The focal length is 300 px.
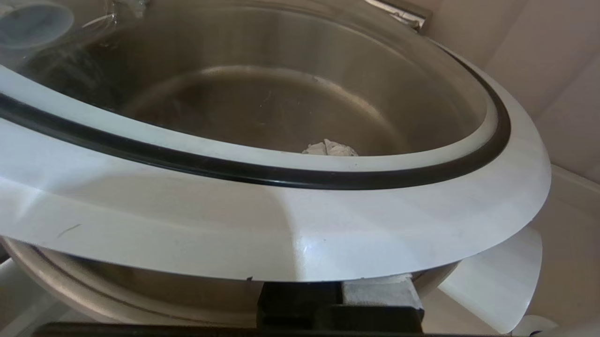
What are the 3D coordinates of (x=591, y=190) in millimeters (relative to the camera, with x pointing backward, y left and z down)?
(-320, -315, 21)

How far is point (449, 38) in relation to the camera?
1.041 feet

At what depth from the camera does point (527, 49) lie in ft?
0.942

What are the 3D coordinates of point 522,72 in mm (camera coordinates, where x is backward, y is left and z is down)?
(-300, -225, -100)

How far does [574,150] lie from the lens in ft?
1.037

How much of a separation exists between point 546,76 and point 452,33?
0.099 m

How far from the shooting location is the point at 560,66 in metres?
0.281

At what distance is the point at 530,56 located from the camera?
0.289 metres

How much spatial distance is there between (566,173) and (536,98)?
0.321ft

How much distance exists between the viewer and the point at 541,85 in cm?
29.8

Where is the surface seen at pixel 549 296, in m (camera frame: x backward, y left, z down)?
(-0.258, -0.217, 0.110)

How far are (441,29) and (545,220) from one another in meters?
0.234

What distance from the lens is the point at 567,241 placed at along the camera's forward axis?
29.9 centimetres

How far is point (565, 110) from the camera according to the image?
0.299 metres

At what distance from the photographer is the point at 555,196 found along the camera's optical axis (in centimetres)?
33.7
